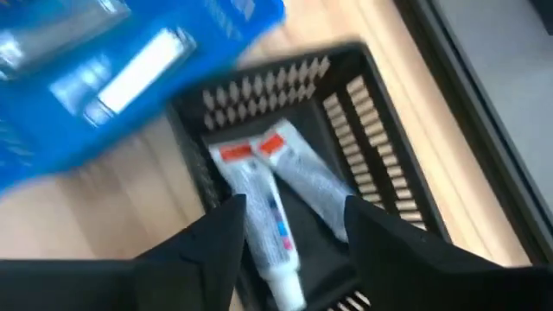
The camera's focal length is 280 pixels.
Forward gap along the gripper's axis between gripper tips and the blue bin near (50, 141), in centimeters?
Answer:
Roughly 4.9 cm ahead of the tips.
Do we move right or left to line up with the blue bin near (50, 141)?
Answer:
Looks like left.
